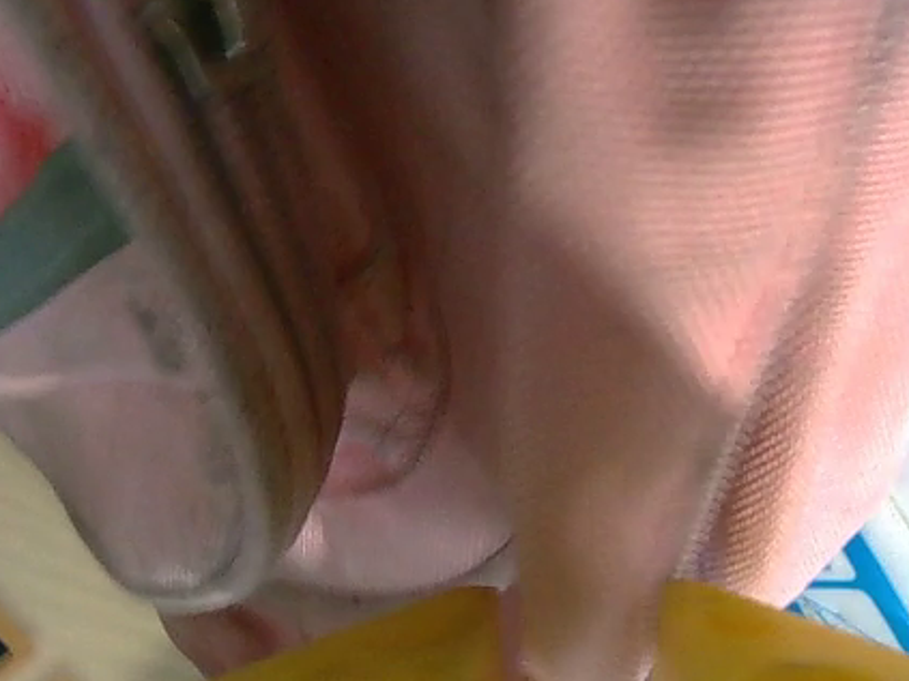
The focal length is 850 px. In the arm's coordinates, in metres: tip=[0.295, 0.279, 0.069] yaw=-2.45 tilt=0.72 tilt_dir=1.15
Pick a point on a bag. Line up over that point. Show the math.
Bag: at (585, 177)
Going straight down, the gripper lands at: (620, 569)
Error right in the image: about -0.016 m
Error up in the image: about 0.040 m
Image right, in the arm's axes = (cos(yaw), sin(yaw)) = (cos(-2.45), sin(-2.45)) = (-0.770, -0.638)
Image up, in the arm's axes = (-sin(yaw), cos(yaw)) = (0.638, -0.770)
Move = error right * image right + error up * image up = -0.016 * (-0.770, -0.638) + 0.040 * (0.638, -0.770) = (0.038, -0.021) m
Target = tip + move = (0.295, 0.279) + (0.038, -0.021) = (0.333, 0.258) m
Length of the move = sqrt(0.038^2 + (-0.021)^2) = 0.043 m
Lined up already (within 0.02 m)? 0.043 >= 0.02, so no
